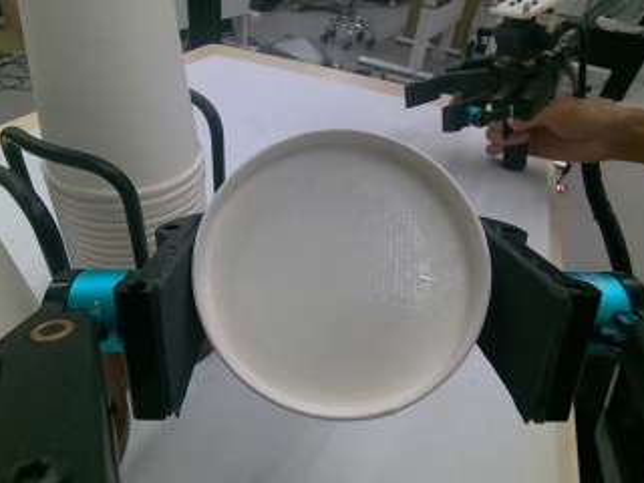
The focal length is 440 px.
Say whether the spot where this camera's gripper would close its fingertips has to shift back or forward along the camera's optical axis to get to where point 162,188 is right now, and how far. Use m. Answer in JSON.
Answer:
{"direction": "forward", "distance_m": 0.077}

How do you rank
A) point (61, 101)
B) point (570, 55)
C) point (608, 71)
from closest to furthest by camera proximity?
point (61, 101) < point (570, 55) < point (608, 71)

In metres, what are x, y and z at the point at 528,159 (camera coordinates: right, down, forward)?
(0.236, -0.094, 0.514)

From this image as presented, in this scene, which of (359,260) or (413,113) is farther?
(413,113)

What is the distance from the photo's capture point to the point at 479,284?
0.289ft

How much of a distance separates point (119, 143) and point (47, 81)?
34mm

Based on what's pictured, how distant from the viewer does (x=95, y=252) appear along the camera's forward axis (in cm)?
20.2

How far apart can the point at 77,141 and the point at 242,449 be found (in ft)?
0.520

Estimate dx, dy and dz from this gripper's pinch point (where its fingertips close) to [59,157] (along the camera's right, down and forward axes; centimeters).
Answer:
(-10.0, -3.8, 4.2)

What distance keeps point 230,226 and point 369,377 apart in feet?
0.134

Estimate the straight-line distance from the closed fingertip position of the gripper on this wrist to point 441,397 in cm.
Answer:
17.0

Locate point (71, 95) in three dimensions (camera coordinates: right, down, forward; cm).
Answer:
(-9.6, -5.6, 16.0)

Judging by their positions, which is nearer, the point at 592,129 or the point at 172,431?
the point at 172,431

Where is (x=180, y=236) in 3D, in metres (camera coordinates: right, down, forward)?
(-0.031, -0.001, 0.093)

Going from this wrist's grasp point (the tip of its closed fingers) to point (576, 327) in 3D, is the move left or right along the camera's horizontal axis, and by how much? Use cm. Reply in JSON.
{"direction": "right", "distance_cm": 4.0}

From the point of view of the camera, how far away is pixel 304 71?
0.682 metres

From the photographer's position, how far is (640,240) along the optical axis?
1.553m

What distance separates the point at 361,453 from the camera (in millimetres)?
217

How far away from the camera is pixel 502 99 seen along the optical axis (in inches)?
14.99

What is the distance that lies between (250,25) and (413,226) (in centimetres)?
349.4

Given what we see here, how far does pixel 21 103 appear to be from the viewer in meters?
1.862

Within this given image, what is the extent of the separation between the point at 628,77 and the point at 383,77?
1.341 metres

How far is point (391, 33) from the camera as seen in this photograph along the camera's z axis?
3397 millimetres

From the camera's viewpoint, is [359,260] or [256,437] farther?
[256,437]

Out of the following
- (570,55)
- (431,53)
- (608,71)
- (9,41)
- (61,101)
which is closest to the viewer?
(61,101)

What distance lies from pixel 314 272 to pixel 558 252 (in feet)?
1.143

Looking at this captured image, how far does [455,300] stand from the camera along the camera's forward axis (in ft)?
0.292
